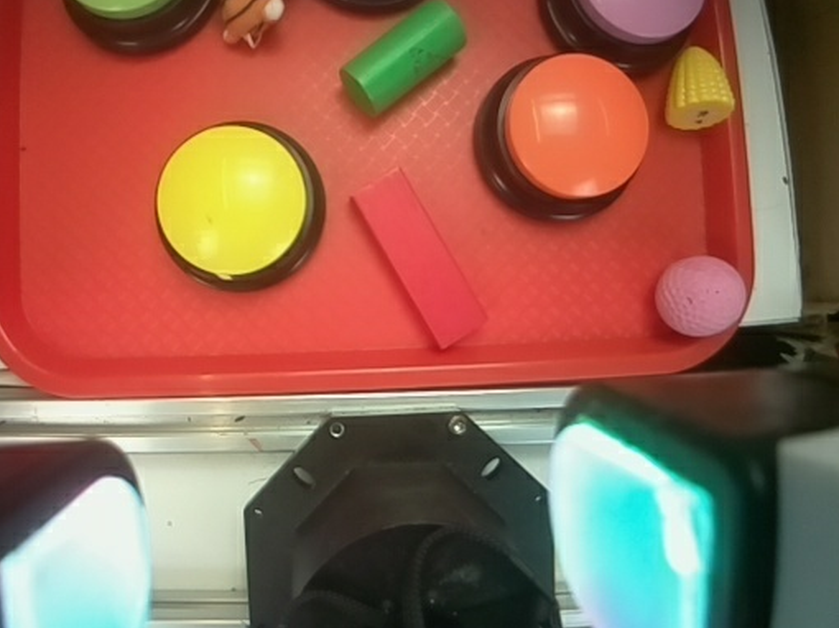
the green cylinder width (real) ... 29 millimetres.
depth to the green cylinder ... 266 millimetres.
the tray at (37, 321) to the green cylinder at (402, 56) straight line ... 237 millimetres.
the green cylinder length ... 67 millimetres.
